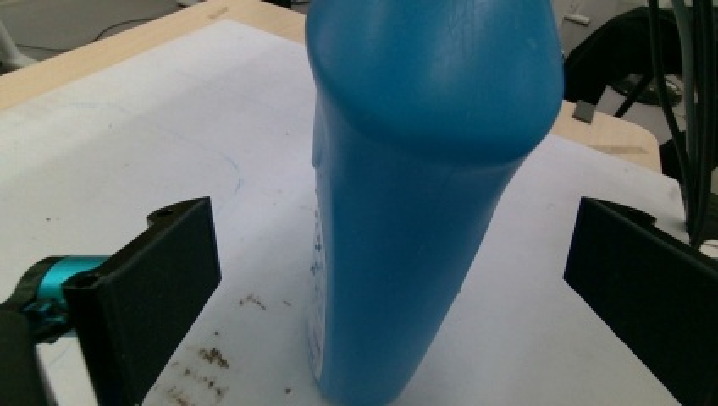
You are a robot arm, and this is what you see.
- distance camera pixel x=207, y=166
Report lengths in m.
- Pixel x=207, y=166 sits about 0.267 meters away.
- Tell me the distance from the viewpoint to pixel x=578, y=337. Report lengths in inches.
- 8.2 inches, roughly.
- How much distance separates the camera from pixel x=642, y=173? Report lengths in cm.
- It's 32.3 centimeters away.
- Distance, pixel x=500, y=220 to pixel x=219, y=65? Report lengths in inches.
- 11.8 inches
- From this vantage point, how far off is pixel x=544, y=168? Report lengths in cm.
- The camera is 31.1 centimeters from pixel x=544, y=168.
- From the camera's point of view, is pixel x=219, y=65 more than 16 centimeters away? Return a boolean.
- True
